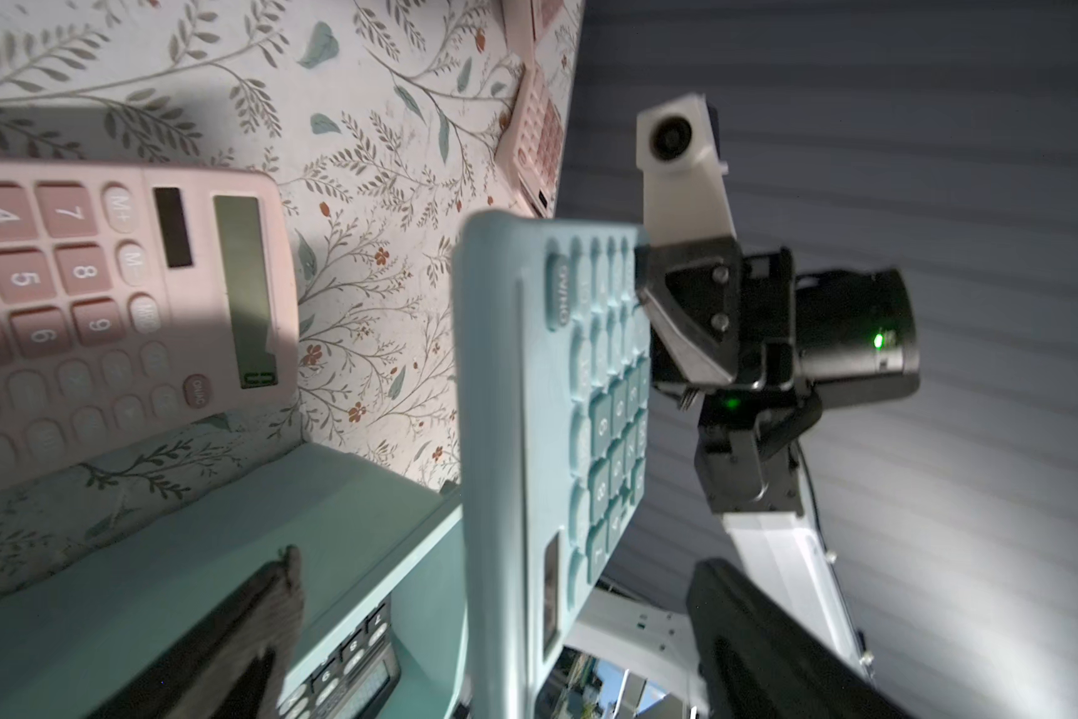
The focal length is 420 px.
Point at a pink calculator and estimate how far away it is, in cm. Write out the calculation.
Position in the image: (96, 300)
Edge pixels: (93, 164), (93, 456)
Apparent size = 456 - 164 = 292 px
Actual size: about 11.8 cm
Distance = focal length * actual size / apparent size = 420 * 11.8 / 292 = 17.0 cm
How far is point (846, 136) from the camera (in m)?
0.483
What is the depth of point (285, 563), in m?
0.112
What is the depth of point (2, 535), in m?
0.186
